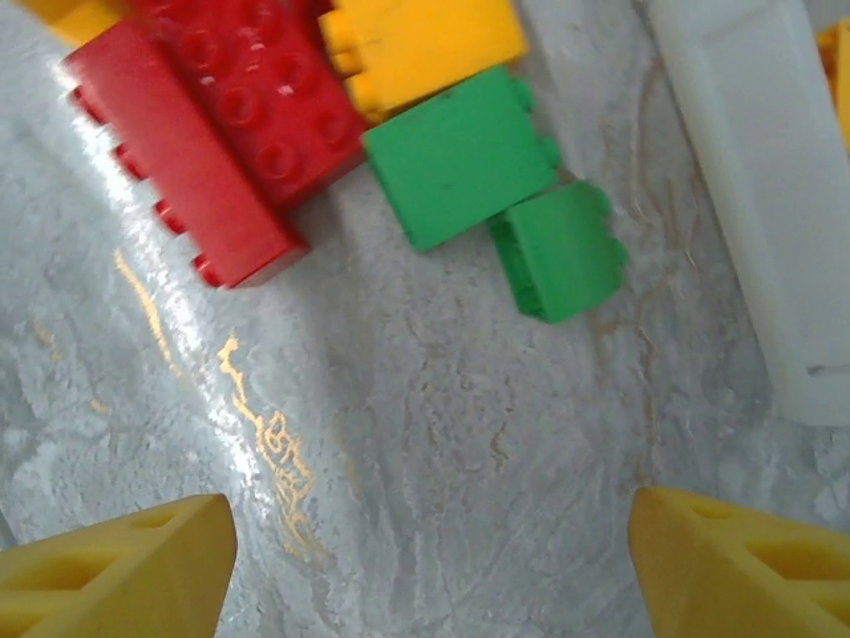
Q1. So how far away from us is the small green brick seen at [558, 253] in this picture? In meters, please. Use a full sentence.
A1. The small green brick seen at [558, 253] appears at a camera distance of 0.131 m.

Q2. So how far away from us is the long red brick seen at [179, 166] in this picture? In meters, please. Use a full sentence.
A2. The long red brick seen at [179, 166] appears at a camera distance of 0.121 m.

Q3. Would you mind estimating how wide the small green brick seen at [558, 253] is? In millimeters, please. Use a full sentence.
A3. The estimated width of the small green brick seen at [558, 253] is 31 mm.

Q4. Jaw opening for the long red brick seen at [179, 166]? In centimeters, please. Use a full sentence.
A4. The width of the long red brick seen at [179, 166] is 1.9 cm.

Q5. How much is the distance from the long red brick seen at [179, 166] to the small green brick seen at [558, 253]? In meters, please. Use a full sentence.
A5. From the long red brick seen at [179, 166] to the small green brick seen at [558, 253] it is 0.094 m.

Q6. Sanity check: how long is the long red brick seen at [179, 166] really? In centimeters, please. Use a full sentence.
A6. The longest side of the long red brick seen at [179, 166] is approximately 6.3 cm.

